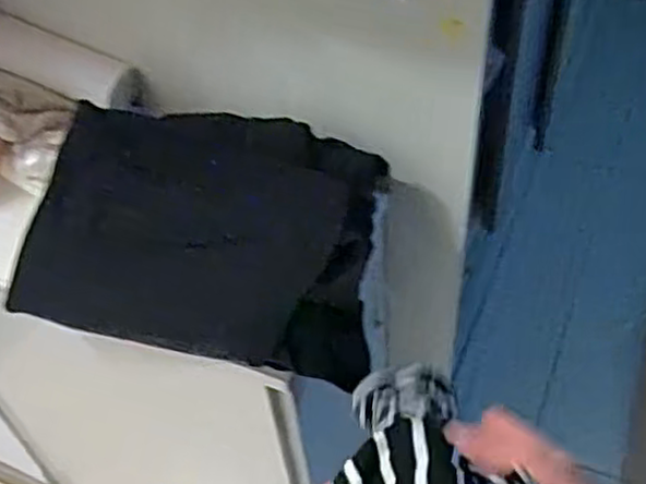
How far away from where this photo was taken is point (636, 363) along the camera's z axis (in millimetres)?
1565

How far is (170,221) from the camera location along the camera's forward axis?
0.765 meters

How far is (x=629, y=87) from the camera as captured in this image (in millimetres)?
1642

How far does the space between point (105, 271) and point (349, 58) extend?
0.405 metres

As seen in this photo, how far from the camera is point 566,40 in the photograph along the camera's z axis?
166.6 cm

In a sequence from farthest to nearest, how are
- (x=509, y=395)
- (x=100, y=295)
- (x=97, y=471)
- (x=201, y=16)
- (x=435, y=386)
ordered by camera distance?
(x=509, y=395) > (x=97, y=471) > (x=201, y=16) > (x=100, y=295) > (x=435, y=386)

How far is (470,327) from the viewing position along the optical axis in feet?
5.160

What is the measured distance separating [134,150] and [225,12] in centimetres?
22.5

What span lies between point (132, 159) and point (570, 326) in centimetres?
109.7

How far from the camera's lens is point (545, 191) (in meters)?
1.716

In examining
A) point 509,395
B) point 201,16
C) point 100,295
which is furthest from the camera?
point 509,395

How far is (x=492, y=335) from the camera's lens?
5.166 feet

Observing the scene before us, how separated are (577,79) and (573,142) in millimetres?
139

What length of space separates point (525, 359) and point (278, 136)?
0.974 meters

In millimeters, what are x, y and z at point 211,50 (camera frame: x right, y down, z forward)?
(-132, -227, 929)

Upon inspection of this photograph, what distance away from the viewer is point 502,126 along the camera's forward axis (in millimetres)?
1422

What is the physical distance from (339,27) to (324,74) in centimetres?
5.9

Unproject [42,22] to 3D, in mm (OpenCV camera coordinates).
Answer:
(-322, -252, 907)

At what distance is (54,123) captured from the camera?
858mm

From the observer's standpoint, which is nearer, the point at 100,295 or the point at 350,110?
the point at 100,295

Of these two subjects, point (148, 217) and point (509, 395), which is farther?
point (509, 395)

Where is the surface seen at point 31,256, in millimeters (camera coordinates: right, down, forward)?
(-285, 14, 775)

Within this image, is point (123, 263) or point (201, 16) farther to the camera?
point (201, 16)
